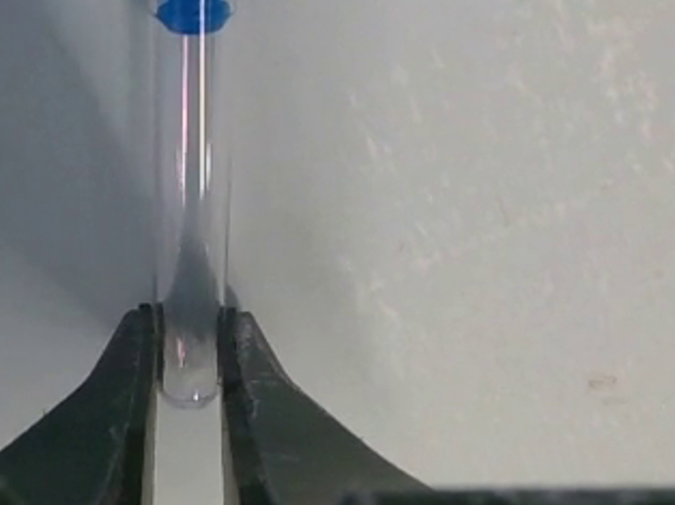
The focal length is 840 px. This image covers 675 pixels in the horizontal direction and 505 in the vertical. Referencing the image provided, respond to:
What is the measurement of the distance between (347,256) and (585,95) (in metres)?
0.045

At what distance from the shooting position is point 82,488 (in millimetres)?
74

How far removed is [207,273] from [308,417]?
5.0 cm

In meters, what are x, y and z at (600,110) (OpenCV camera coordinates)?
(0.041, -0.023, 0.140)

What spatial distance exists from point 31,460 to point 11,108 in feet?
0.219

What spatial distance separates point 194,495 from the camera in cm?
16.4

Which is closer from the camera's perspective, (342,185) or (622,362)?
(342,185)

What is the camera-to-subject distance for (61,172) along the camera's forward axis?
0.132 m

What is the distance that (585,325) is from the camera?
0.157 metres

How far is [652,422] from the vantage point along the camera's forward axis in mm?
168

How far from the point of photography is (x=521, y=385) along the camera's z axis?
0.161 meters

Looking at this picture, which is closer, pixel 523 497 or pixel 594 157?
pixel 523 497

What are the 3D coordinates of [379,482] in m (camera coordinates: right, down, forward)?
(0.004, 0.021, 0.078)

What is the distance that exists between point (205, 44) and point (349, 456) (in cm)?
6.6

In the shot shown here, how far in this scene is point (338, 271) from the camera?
0.146m

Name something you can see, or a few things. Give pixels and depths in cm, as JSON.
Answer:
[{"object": "capped tube", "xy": [194, 145], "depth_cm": 13.1}]

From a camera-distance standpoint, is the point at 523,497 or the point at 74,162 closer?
the point at 523,497

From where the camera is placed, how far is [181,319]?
14.4 cm
